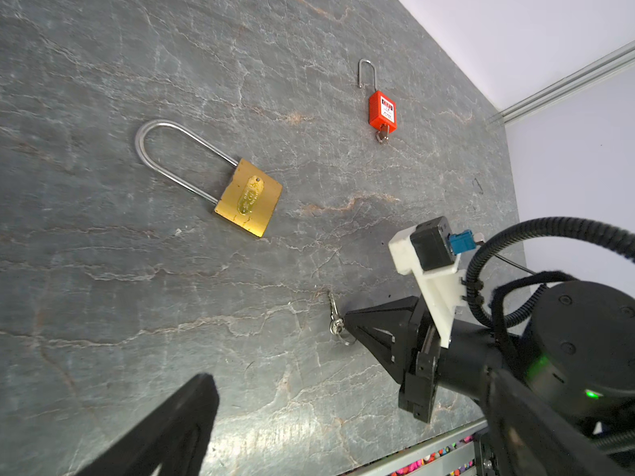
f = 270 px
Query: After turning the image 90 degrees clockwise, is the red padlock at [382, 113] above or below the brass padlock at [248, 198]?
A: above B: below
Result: B: below
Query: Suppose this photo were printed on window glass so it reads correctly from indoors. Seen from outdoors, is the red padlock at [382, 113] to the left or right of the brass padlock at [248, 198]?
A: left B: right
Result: A: left
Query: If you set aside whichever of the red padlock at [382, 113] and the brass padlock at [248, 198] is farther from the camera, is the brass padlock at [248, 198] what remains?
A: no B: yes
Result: B: yes
